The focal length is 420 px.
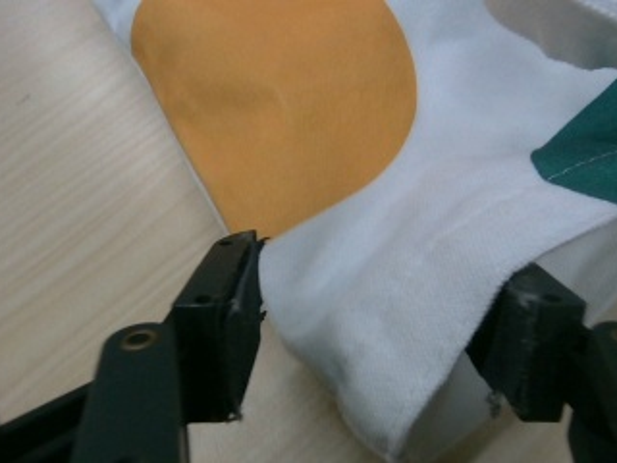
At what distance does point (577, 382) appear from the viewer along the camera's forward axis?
0.221 feet

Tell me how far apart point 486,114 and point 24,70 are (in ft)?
0.89

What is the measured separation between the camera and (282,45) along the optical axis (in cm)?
17.5

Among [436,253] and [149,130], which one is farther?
[149,130]

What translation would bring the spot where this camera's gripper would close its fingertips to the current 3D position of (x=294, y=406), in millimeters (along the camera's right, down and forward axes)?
(-18, 45, 12)

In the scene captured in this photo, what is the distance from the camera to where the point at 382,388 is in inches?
3.23

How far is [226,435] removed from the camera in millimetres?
126

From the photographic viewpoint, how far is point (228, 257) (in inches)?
3.57

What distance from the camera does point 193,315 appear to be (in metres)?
0.07

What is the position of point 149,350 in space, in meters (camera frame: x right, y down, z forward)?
(-0.025, 0.019, 0.067)

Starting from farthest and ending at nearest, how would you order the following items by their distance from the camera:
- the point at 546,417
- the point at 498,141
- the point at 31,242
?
1. the point at 31,242
2. the point at 498,141
3. the point at 546,417

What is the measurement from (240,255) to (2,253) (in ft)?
0.49

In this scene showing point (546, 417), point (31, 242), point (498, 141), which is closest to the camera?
point (546, 417)

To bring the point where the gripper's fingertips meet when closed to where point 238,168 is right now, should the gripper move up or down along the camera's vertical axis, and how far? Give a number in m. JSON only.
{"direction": "up", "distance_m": 0.032}

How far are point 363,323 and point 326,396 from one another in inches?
1.83

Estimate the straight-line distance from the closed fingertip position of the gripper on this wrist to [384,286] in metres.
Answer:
0.02

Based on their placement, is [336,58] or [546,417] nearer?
[546,417]

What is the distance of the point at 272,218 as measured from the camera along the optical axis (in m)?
0.15

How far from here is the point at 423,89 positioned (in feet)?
0.54

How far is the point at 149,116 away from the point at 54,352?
0.380 feet

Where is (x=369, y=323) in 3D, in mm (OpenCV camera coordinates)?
(13, 20, 89)

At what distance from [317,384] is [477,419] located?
46 mm

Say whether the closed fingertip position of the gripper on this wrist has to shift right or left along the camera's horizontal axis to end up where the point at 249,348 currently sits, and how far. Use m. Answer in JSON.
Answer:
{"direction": "left", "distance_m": 0.026}

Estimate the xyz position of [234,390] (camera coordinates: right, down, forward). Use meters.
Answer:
(-0.014, 0.030, 0.078)

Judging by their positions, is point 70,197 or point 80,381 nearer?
point 80,381

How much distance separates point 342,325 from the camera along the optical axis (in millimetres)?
92
